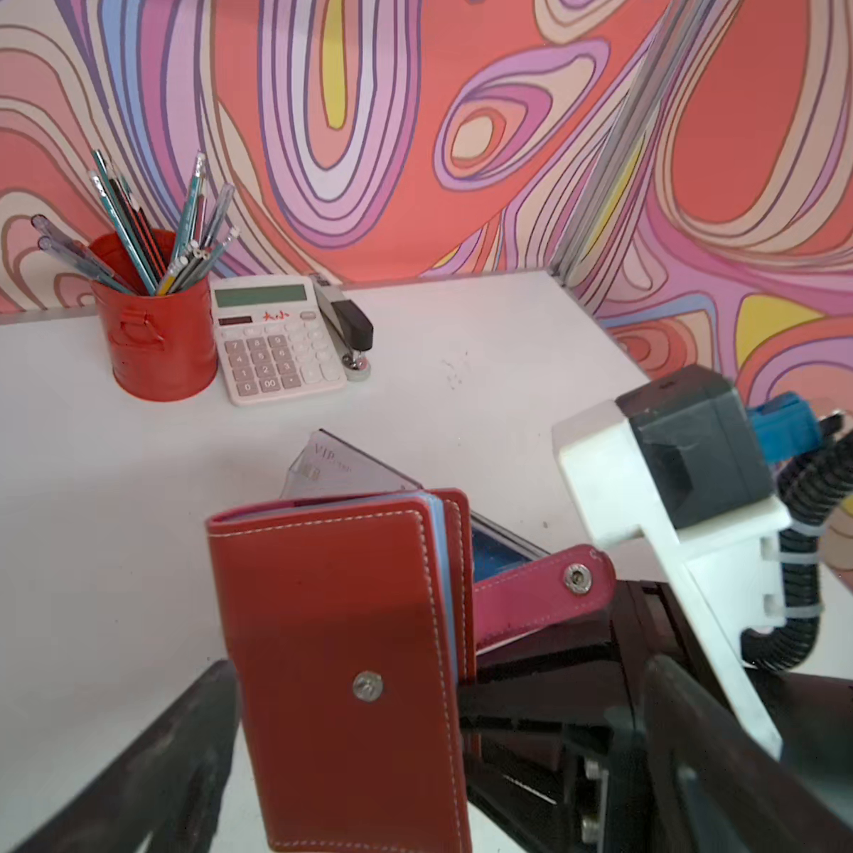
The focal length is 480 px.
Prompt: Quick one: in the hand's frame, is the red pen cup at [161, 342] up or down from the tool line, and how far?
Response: The gripper should go 3.8 centimeters down.

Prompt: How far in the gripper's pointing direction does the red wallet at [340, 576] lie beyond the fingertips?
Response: 3.6 centimeters ahead.

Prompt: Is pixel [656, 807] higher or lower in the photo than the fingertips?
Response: In the photo, pixel [656, 807] appears lower than the fingertips.

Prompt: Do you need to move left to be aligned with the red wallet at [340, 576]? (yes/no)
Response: Yes

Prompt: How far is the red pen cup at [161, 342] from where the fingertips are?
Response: 40.5 centimeters away.

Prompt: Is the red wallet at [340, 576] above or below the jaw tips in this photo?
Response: In the photo, the red wallet at [340, 576] is above the jaw tips.

